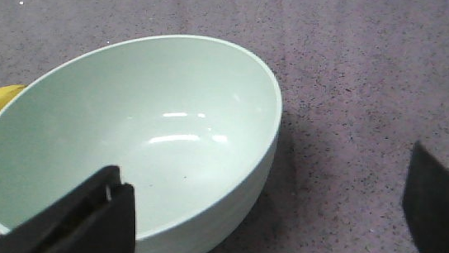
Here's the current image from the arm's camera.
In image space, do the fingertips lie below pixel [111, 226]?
No.
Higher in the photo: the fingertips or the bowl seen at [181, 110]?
The bowl seen at [181, 110].
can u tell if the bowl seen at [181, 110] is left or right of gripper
Left.
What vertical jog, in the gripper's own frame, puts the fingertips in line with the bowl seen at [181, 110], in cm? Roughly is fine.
Down: 9 cm.
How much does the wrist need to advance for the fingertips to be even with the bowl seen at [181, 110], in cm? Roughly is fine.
24 cm.
